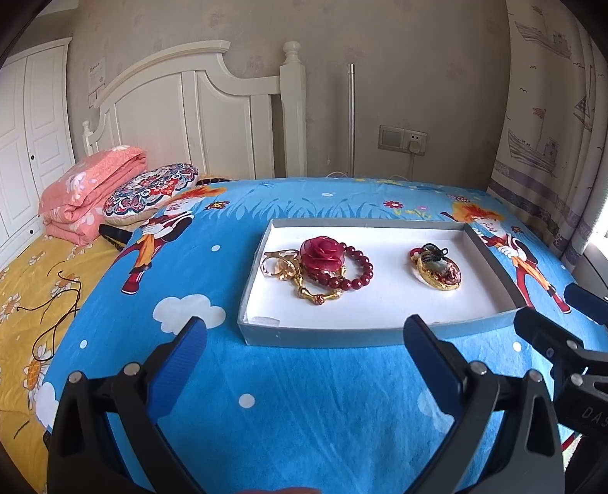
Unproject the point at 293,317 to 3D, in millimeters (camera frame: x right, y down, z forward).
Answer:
(-10, 67, 220)

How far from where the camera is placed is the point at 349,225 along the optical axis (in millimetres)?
314

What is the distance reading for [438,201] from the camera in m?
0.440

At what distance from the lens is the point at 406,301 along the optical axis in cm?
22.9

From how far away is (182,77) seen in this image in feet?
2.348

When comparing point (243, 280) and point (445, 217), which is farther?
point (445, 217)

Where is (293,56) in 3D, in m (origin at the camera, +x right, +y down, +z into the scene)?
(-0.035, -0.646, 0.616)

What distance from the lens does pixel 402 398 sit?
147 millimetres

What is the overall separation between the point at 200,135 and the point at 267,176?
0.350 metres

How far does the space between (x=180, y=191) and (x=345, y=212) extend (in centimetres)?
51.7

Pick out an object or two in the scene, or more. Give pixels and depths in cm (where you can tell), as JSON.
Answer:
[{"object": "folded pink quilt", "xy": [89, 191]}, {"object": "patterned cushion", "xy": [151, 193], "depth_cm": 59.1}, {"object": "white headboard", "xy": [198, 113], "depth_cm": 80.7}, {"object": "knotted charm", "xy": [438, 270], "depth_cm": 24.4}, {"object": "white floor", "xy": [361, 312], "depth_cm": 22.2}, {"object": "dark cord", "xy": [56, 324]}]

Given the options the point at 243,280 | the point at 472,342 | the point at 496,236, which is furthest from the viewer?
the point at 496,236

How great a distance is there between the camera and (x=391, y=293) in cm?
23.8

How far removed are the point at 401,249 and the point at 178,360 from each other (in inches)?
11.23

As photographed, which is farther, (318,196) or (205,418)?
(318,196)

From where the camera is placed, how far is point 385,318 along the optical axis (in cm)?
21.3

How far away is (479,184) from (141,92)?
1567mm

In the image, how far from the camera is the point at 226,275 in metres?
0.273
